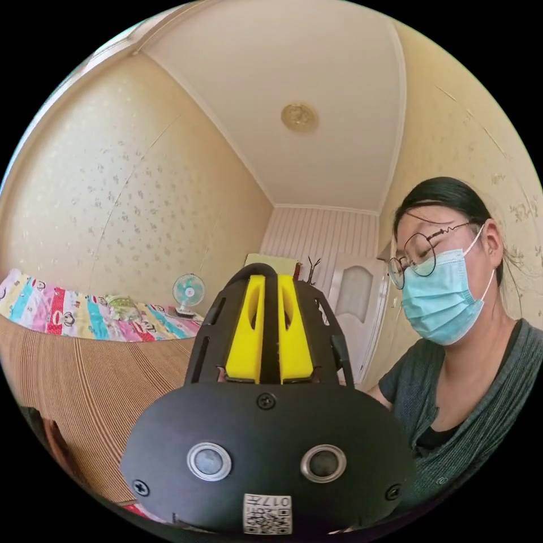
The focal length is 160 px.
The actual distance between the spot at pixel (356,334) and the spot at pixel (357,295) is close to 0.66 m.
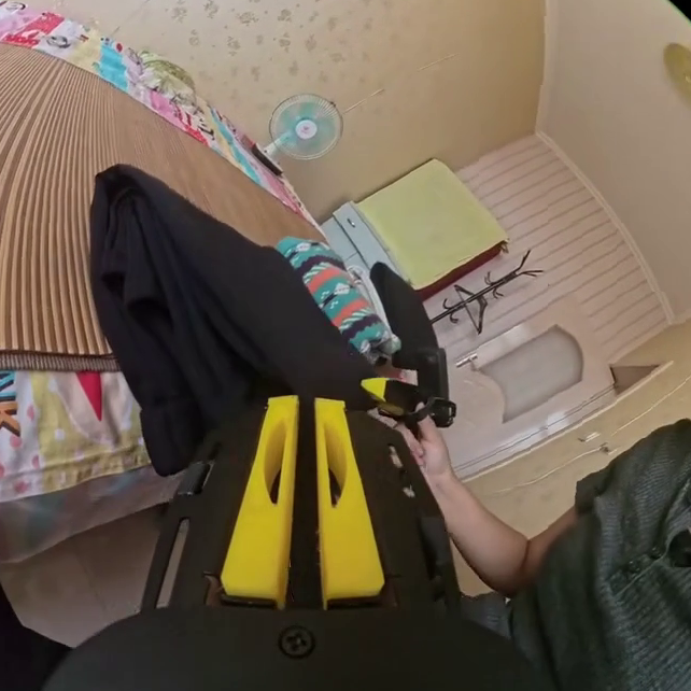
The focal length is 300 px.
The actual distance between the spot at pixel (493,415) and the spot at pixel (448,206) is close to 1.85 m.
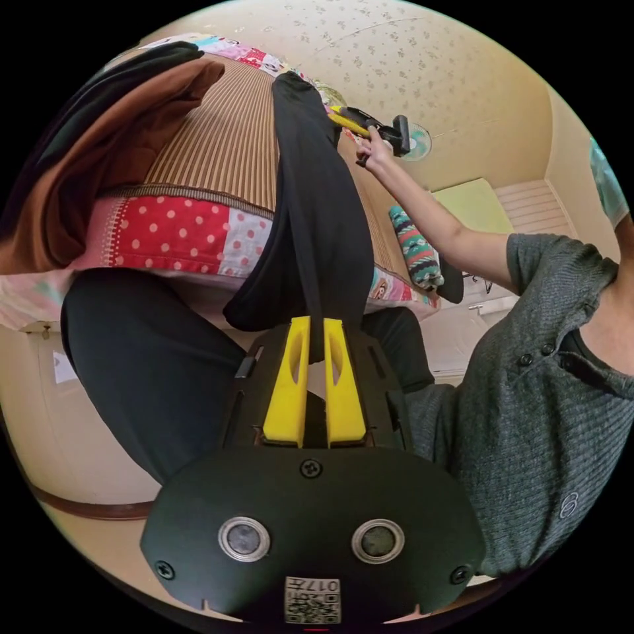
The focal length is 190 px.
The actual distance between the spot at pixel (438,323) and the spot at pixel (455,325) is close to 0.26 m.
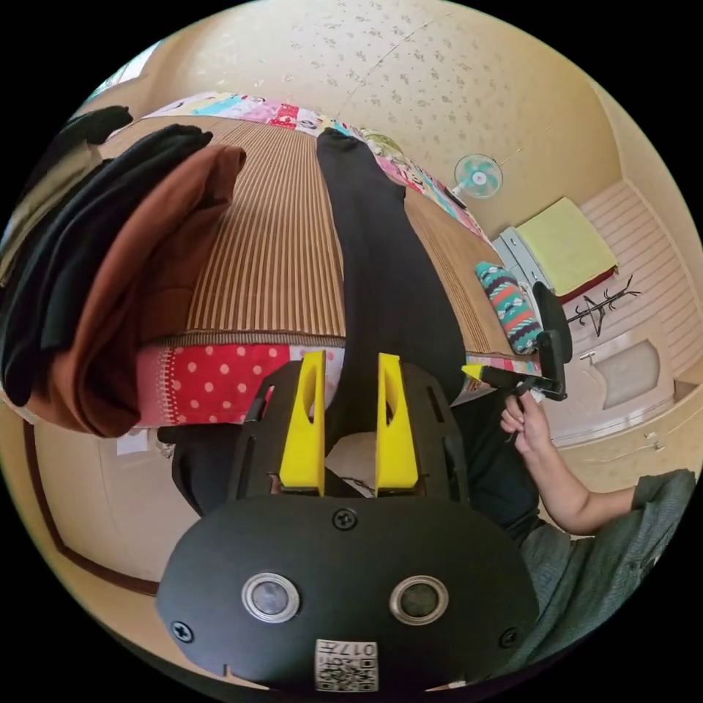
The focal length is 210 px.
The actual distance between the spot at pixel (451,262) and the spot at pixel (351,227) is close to 0.42 m.
